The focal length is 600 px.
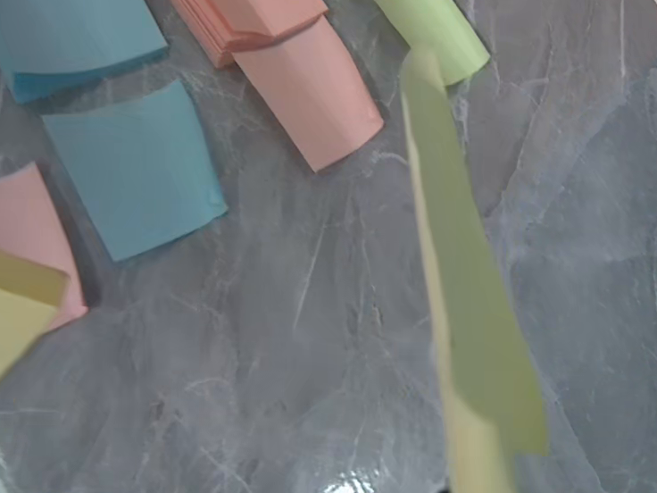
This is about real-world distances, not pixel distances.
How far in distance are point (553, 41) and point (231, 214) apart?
24.5 centimetres

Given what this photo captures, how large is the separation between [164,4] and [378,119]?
0.454 feet

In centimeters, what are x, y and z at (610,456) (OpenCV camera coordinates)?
(16.3, 11.3, 33.2)

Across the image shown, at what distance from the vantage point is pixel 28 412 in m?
0.316

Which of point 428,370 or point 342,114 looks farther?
point 342,114

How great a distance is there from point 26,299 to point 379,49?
27.8cm

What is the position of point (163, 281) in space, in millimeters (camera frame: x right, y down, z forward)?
(-78, 14, 334)

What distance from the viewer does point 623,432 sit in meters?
0.336

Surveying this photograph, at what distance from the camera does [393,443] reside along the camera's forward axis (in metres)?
0.325

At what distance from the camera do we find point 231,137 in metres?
0.355

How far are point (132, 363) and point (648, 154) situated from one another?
337 millimetres

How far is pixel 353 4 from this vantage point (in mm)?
384

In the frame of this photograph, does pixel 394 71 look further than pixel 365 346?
Yes

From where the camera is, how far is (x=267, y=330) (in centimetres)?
33.2

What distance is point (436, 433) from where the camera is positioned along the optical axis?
0.328 m

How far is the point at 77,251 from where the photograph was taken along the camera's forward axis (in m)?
0.334

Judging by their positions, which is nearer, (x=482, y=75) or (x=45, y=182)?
(x=45, y=182)
